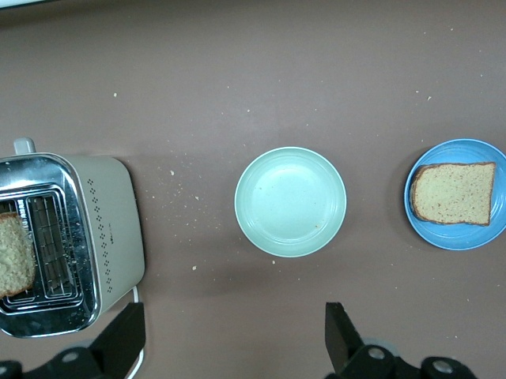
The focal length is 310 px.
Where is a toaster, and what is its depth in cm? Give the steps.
Pixel: (73, 201)
Edges: (72, 155), (72, 331)
Apparent span = 331 - 155 = 176 px
Real span ≈ 24.0 cm
Distance = focal length * real span / apparent span = 310 * 24.0 / 176 = 42.3 cm
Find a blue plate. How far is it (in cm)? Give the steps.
Pixel: (461, 236)
Edges: (455, 140), (455, 249)
Apparent span = 249 - 140 = 109 px
Real span ≈ 19.7 cm
Distance = focal length * real span / apparent span = 310 * 19.7 / 109 = 56.0 cm
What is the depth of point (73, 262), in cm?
40.5
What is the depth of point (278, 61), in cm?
55.0
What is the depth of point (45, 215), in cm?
41.8
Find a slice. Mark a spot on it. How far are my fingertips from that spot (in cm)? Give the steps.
Where the fingertips would meet: at (236, 308), depth ≈ 16.4 cm
Slice: at (451, 193), depth ≈ 53.4 cm
Forward = object depth - fingertip depth = 53.4 - 16.4 = 37.0 cm
Right of the fingertips ≈ 35.4 cm
Down from the fingertips ≈ -6.2 cm
Distance = sqrt(forward^2 + right^2 + down^2) = sqrt(37.0^2 + 35.4^2 + (-6.2)^2) = 51.6 cm
